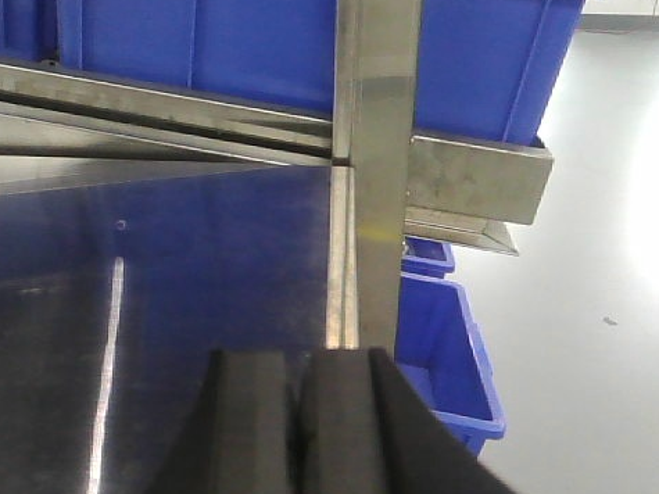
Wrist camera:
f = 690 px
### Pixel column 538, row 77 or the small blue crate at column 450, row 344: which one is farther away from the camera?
the small blue crate at column 450, row 344

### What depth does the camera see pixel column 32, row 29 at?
62 cm

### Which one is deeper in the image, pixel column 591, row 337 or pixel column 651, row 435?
pixel column 591, row 337

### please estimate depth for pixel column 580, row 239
269 cm

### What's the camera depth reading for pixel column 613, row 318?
221 cm

